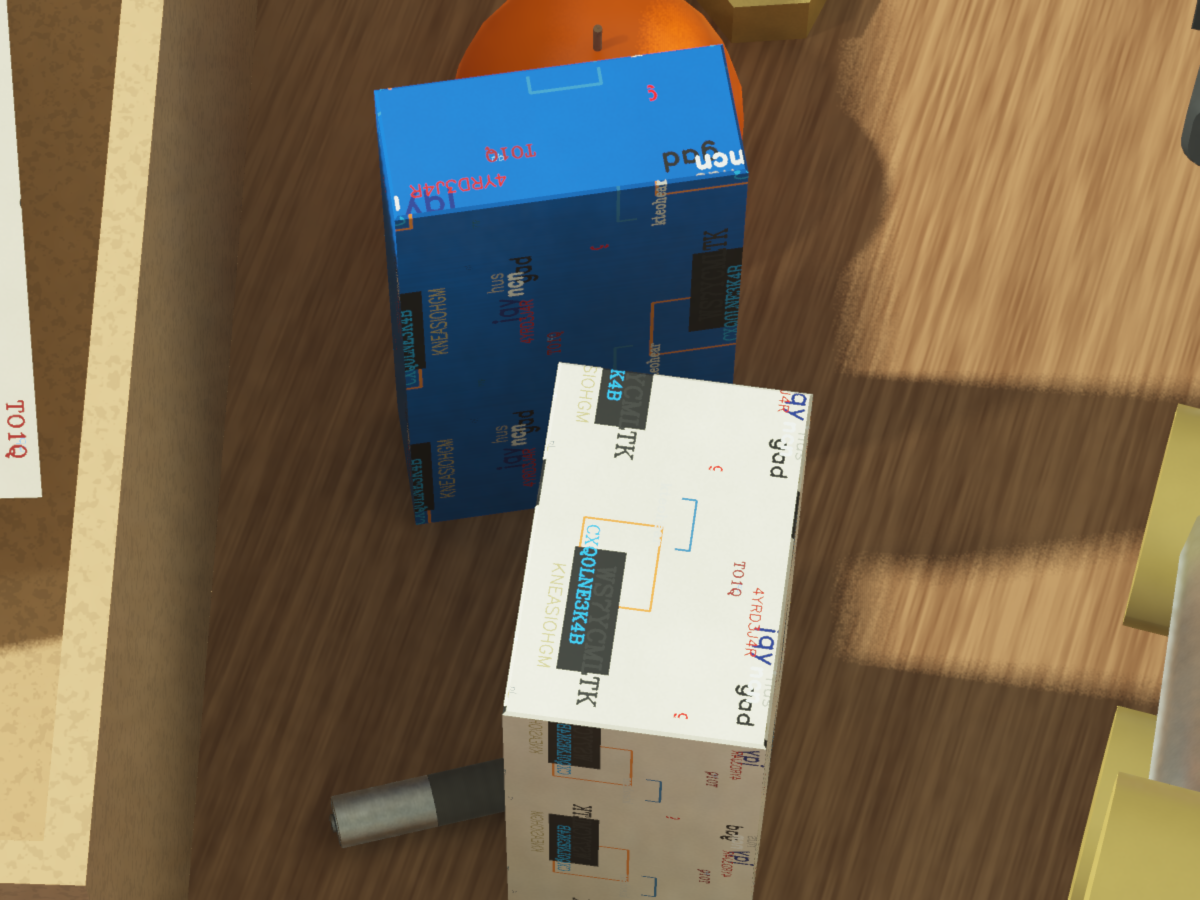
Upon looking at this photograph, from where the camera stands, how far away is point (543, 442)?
1226 millimetres

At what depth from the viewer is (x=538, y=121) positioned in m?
1.114

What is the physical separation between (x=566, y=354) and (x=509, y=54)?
0.354ft

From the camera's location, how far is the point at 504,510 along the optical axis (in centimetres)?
126.1

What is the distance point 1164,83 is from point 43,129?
33.0 centimetres

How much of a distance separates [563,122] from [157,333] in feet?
0.375

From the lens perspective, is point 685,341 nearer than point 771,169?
Yes

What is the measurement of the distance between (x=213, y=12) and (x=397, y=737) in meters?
0.204

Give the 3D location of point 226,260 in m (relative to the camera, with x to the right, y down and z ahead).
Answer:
(-0.105, -0.053, 1.264)

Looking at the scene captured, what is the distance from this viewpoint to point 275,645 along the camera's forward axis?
1244 millimetres

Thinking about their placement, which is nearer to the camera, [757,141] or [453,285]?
[453,285]

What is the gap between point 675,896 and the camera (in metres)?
1.156

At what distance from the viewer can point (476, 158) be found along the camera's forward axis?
1.110m

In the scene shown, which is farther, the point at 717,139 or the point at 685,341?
the point at 685,341

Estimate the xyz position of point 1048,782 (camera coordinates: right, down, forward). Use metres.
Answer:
(0.123, 0.091, 1.228)

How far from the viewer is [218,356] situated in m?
1.249

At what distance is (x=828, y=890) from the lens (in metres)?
1.214

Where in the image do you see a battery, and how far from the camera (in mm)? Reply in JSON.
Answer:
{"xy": [418, 803], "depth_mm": 1209}
